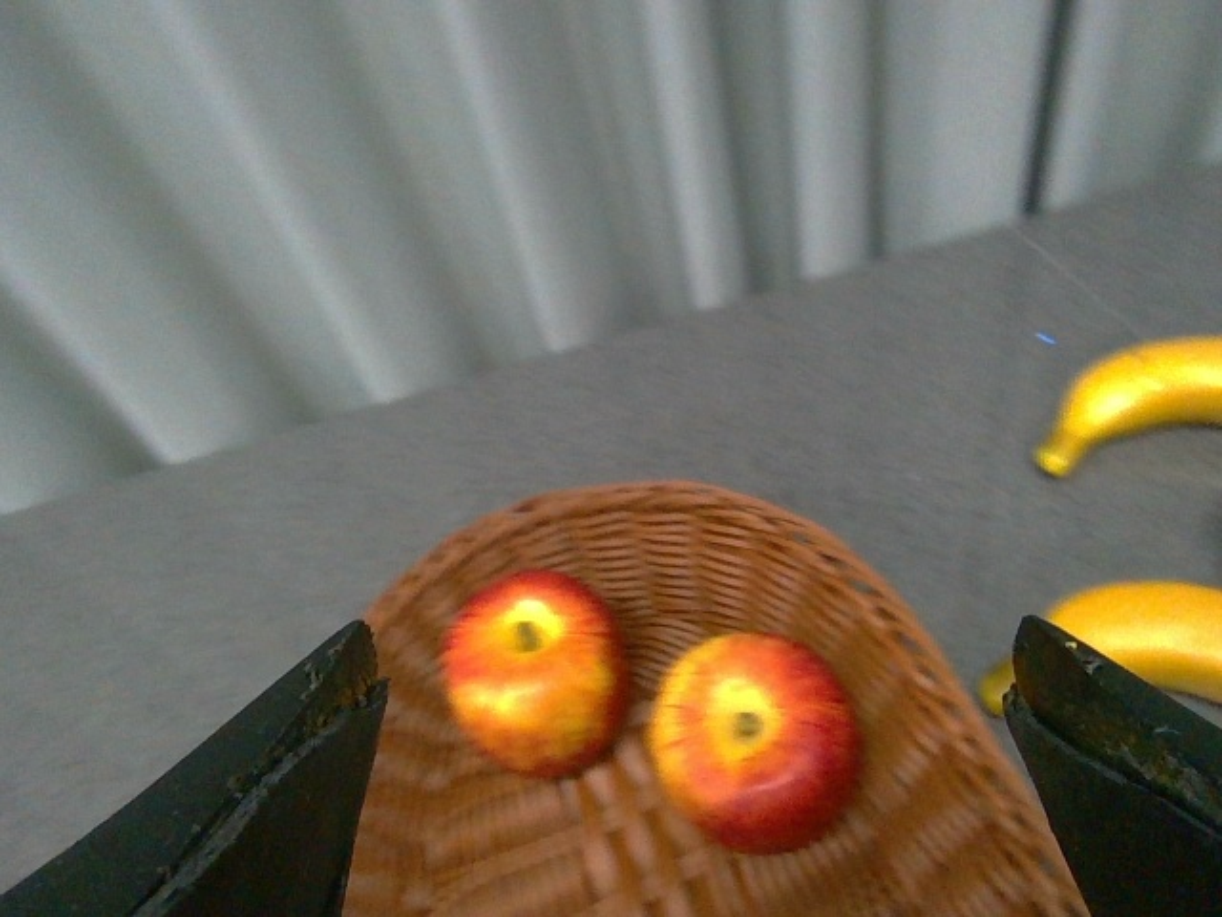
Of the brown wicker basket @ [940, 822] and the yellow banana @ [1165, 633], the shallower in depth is the brown wicker basket.
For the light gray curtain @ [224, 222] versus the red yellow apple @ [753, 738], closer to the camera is the red yellow apple.
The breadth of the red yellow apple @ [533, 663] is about 6.5 cm.
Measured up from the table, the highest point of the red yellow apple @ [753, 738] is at 7.7 cm.
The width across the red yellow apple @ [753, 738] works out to 6.6 cm.
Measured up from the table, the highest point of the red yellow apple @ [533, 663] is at 8.4 cm.
